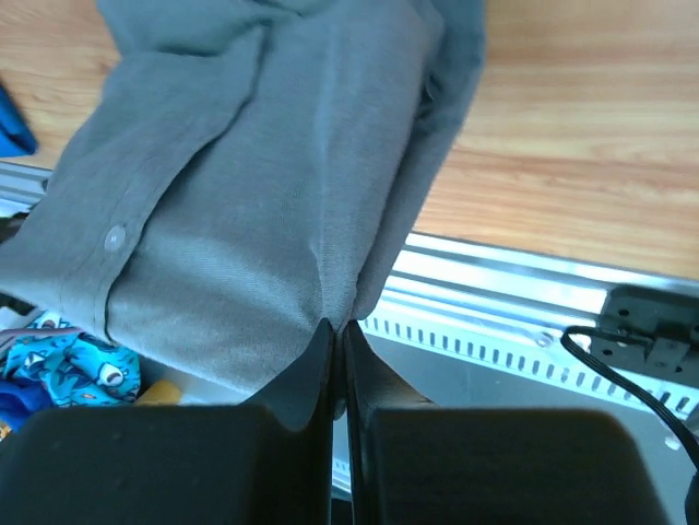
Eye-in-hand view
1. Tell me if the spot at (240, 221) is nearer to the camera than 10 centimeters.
nope
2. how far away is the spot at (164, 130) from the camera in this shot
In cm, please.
I'd say 22.1 centimeters.
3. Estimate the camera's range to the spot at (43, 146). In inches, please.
I'd say 19.2 inches.
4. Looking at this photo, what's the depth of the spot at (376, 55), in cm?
About 17.4 centimeters.
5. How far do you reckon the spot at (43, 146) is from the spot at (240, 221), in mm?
About 455 millimeters.
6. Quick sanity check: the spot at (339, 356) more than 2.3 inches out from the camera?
yep
